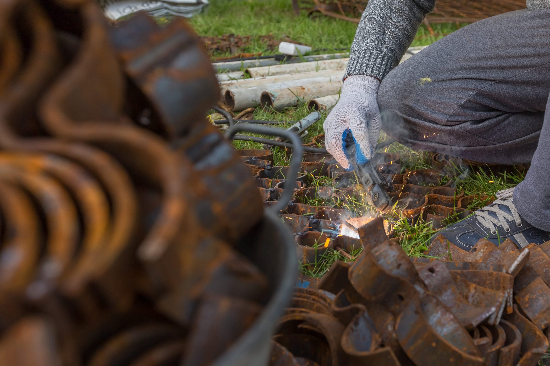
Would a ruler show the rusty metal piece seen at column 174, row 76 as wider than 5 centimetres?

yep

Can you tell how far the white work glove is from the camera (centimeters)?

79.8 centimetres

